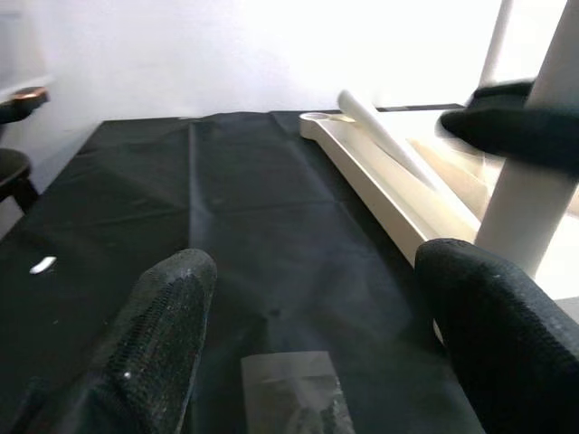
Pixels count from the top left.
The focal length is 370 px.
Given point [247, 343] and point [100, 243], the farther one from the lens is point [100, 243].
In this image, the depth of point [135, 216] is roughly 15.3in.
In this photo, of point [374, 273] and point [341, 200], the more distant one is point [341, 200].
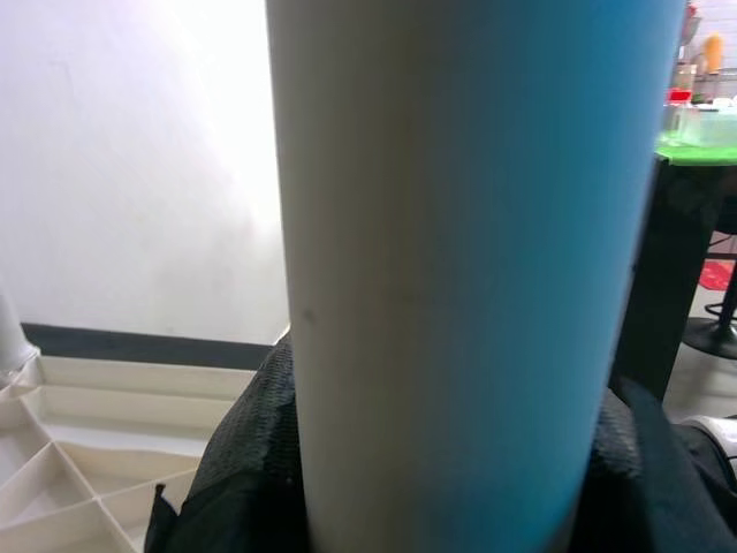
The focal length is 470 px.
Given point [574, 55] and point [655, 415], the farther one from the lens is point [655, 415].
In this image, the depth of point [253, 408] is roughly 2.7in.
